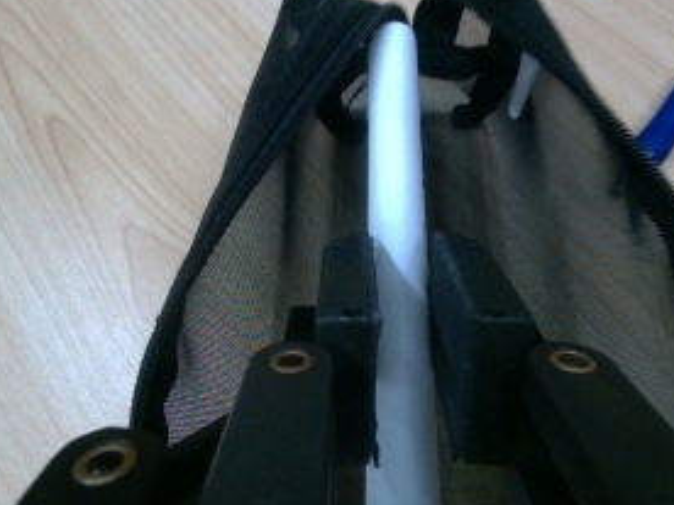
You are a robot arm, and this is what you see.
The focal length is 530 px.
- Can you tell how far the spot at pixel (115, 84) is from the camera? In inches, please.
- Maybe 8.2 in.
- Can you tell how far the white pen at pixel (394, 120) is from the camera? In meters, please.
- Around 0.112 m.
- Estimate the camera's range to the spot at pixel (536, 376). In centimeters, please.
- 6.7 cm or so.
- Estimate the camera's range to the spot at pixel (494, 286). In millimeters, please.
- Depth: 80 mm.
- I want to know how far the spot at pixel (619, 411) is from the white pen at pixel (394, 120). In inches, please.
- Somewhere around 2.9 in.
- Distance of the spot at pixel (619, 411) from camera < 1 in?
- no
